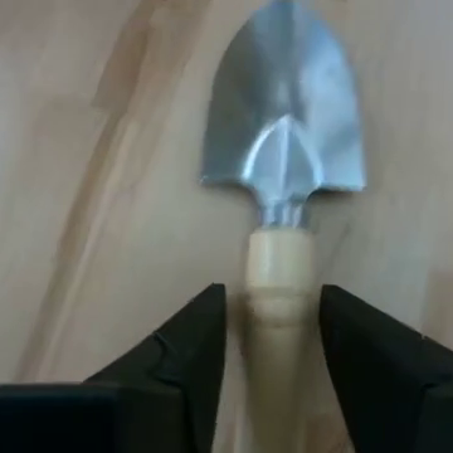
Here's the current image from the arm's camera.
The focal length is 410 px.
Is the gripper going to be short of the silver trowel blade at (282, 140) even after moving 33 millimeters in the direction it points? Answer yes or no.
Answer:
No
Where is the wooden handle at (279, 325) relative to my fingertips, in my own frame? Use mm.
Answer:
0 millimeters right; 0 millimeters down; 11 millimeters back
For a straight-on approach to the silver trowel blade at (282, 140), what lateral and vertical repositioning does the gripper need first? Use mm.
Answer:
2 millimeters right; 41 millimeters up
